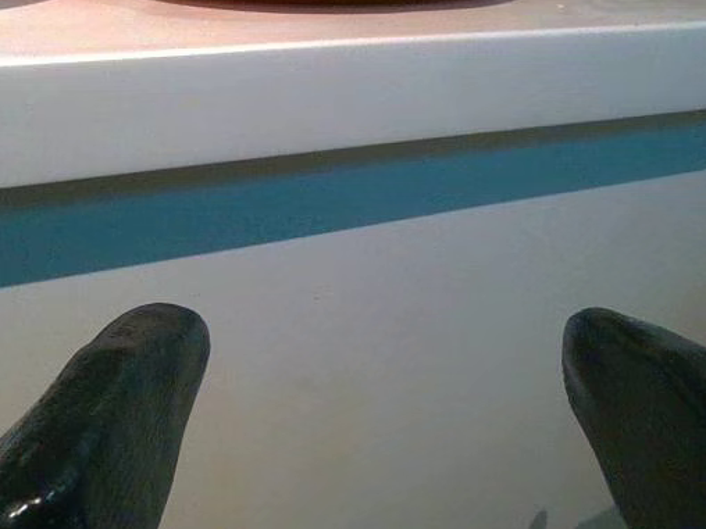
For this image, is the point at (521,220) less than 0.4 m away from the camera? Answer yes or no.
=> yes
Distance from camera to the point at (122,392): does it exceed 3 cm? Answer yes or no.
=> yes
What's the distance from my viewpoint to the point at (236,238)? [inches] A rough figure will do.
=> approximately 8 in
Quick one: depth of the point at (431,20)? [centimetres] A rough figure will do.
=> approximately 21 cm
